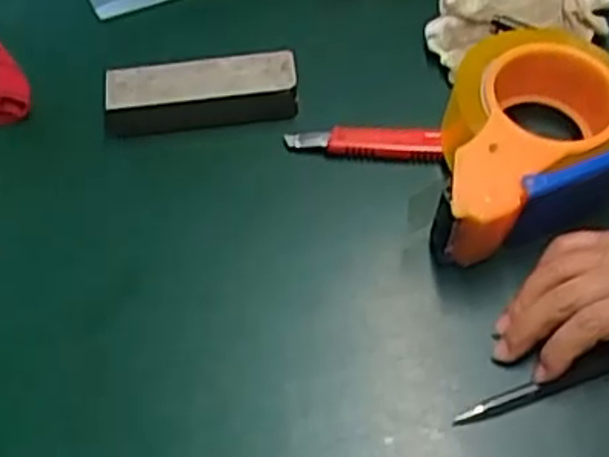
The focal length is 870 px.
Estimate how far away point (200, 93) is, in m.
0.54
